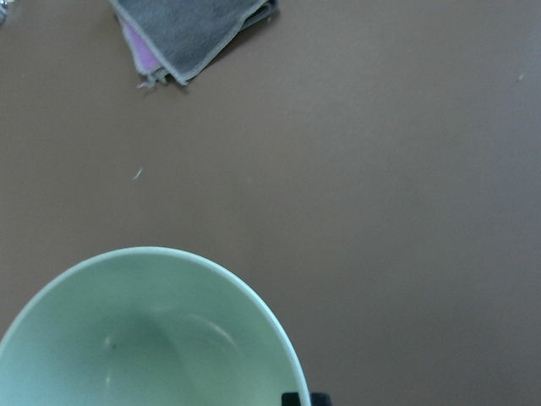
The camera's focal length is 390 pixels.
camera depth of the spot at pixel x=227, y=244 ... 27.4 centimetres
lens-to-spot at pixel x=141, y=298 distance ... 18.6 centimetres
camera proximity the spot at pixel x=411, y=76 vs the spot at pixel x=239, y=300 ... The spot at pixel x=239, y=300
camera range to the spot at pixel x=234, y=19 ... 31.8 centimetres
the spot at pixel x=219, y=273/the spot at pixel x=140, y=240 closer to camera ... The spot at pixel x=219, y=273
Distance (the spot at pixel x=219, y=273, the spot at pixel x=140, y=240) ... 13.5 centimetres
